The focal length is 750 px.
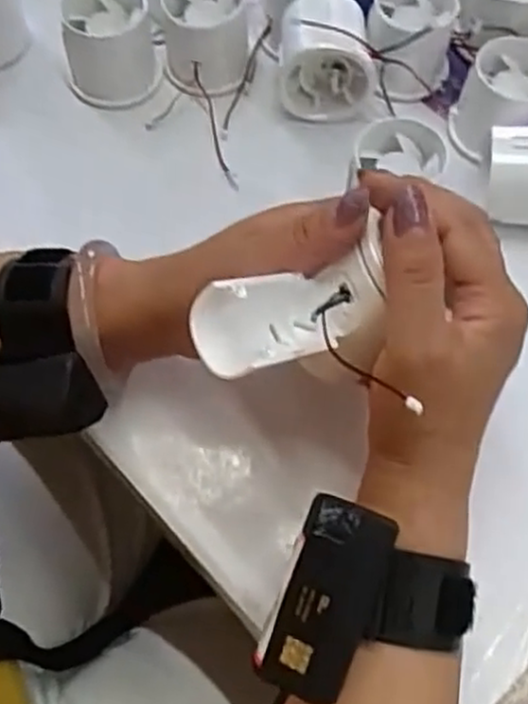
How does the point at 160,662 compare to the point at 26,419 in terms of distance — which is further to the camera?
the point at 160,662

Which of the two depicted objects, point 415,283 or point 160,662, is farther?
point 160,662

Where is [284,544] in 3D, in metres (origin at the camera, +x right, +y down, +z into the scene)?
(0.010, 0.091, 0.350)

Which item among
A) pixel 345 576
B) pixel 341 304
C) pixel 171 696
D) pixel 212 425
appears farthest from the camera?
pixel 171 696

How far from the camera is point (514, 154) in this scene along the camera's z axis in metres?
0.413

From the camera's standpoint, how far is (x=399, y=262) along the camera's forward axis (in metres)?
0.274

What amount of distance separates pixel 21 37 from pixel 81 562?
1.151 ft

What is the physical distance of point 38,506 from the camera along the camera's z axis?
1.720 feet

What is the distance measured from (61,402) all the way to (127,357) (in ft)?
0.142

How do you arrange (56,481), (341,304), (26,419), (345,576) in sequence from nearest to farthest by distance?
1. (345,576)
2. (341,304)
3. (26,419)
4. (56,481)

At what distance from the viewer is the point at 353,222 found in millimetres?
286

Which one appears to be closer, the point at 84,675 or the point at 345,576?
the point at 345,576

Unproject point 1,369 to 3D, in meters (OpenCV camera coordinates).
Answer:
(-0.119, 0.008, 0.346)

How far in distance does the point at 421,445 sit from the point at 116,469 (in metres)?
0.162

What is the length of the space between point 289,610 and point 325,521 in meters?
0.035

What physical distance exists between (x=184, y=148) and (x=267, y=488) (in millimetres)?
224

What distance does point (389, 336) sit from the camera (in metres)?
0.281

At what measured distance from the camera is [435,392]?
0.913 ft

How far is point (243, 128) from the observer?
47.8 cm

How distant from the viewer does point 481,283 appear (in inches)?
11.52

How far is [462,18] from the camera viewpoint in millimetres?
490

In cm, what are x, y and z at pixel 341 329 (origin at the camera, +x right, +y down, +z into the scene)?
(3.1, -0.9, 30.3)

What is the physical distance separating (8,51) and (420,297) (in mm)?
353
